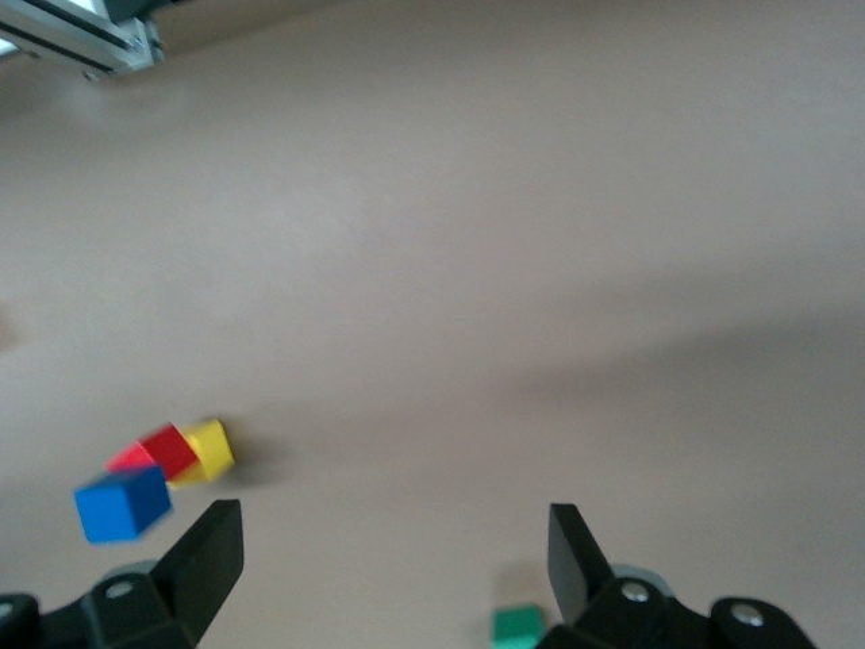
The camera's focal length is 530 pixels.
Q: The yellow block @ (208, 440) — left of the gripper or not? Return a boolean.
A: true
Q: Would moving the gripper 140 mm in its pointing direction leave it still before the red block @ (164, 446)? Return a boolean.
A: true
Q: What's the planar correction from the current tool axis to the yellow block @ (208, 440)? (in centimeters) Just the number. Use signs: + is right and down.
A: (-22.4, 10.3)
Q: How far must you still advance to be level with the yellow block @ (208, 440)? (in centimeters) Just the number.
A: 37.5
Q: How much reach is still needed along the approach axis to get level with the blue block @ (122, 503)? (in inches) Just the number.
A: 10.6
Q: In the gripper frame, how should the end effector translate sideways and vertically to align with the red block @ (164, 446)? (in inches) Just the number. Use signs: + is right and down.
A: (-9.7, 3.7)
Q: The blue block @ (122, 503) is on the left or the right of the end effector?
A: left
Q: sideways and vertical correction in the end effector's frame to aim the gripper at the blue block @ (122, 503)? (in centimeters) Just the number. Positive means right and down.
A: (-25.4, 12.3)
